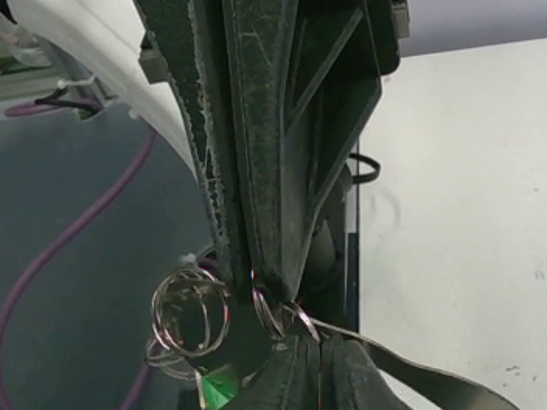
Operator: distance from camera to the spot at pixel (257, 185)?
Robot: 0.140 metres
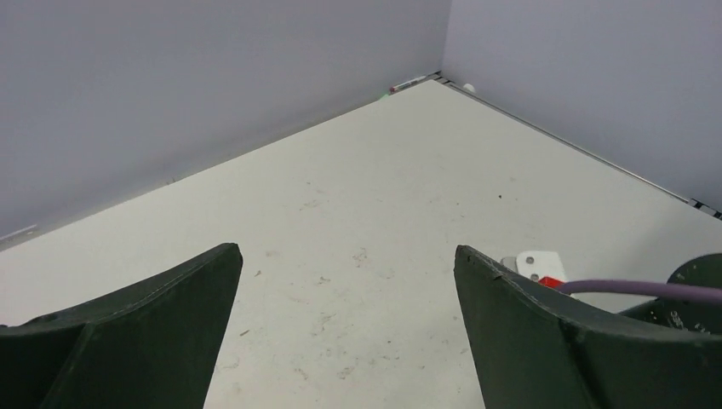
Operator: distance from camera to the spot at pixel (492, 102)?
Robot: 0.944 metres
